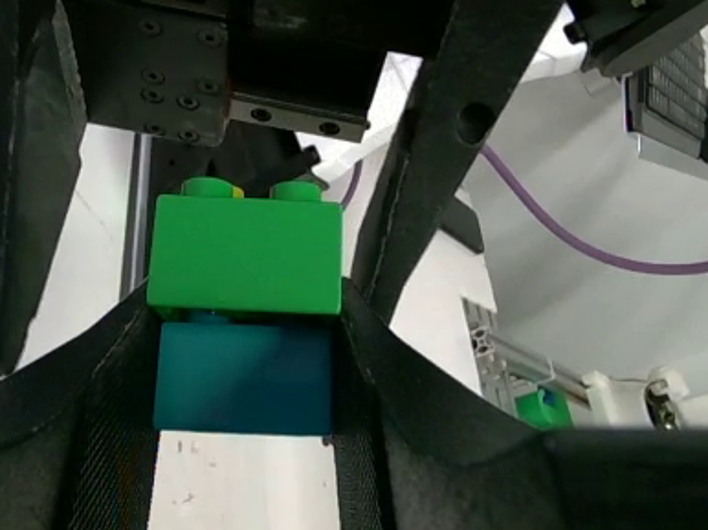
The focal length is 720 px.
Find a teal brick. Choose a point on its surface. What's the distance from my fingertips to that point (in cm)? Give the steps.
Where the fingertips would meet: at (247, 288), depth ≈ 14.9 cm
Teal brick: at (241, 380), depth ≈ 11.6 cm
Forward = object depth - fingertip depth = 11.6 - 14.9 = -3.3 cm
Right of the fingertips ≈ 0.0 cm
Down from the fingertips ≈ 1.1 cm
Straight-line distance = √(forward² + right² + down²) = √((-3.3)² + 0.0² + 1.1²) = 3.5 cm
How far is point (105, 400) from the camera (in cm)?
8.9
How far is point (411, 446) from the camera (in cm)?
6.6
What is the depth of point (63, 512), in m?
0.072
